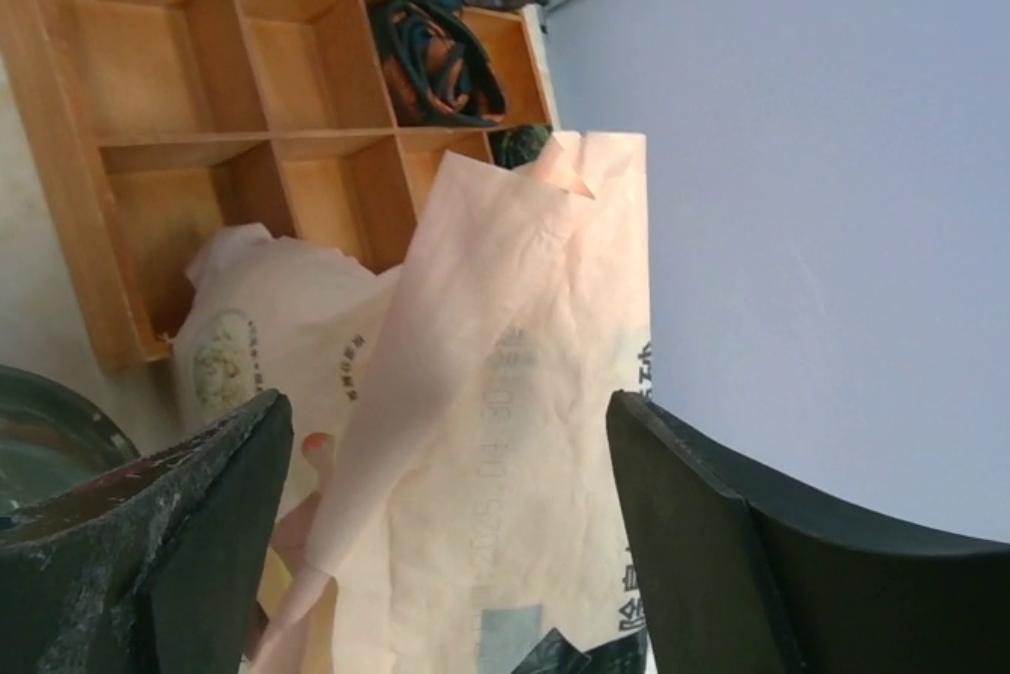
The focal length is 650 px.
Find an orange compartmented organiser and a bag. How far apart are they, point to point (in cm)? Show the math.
Orange compartmented organiser: at (190, 59), depth: about 33.4 cm
Bag: at (466, 546), depth: about 18.1 cm
Difference in the image plane: about 24.3 cm
Depth difference = 33.4 - 18.1 = 15.3 cm
Straight-line distance = sqrt(difference in the image plane^2 + depth difference^2) = sqrt(24.3^2 + 15.3^2) = 28.7 cm
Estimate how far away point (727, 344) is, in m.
0.621
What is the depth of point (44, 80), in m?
0.254
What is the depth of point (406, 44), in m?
0.371
